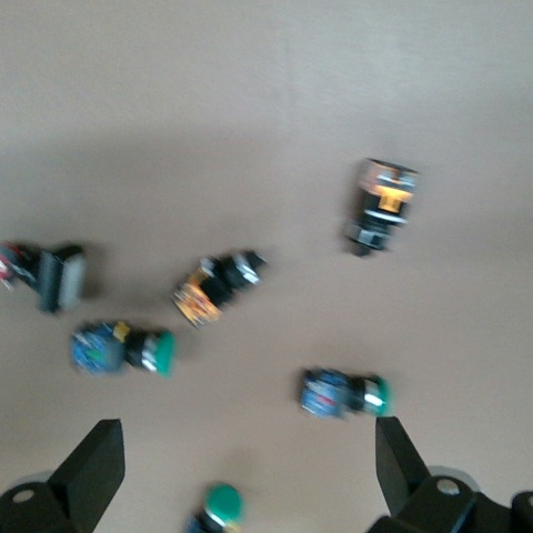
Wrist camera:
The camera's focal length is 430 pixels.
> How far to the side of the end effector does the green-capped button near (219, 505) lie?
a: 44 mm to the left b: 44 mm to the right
a
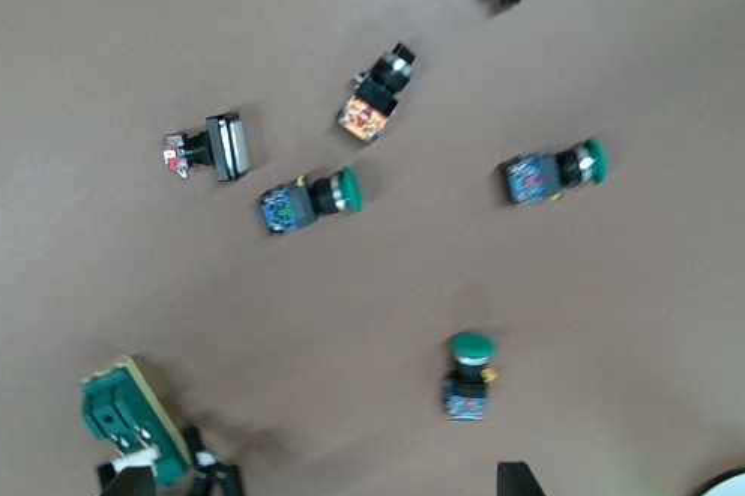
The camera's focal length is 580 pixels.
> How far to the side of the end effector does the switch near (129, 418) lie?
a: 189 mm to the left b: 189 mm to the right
a
